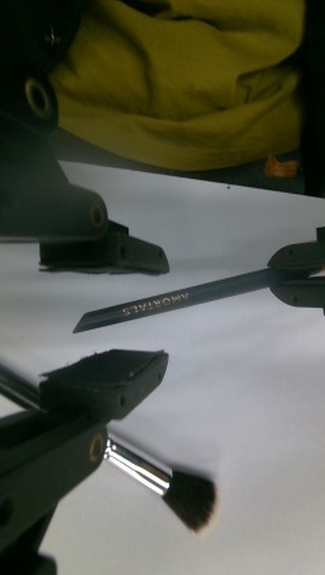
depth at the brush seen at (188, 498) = 154mm
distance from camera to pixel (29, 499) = 49mm
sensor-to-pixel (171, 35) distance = 215mm
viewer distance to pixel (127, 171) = 179mm
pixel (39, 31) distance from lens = 206mm
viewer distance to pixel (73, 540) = 154mm
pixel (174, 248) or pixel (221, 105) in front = pixel (174, 248)
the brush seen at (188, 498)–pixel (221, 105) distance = 282mm
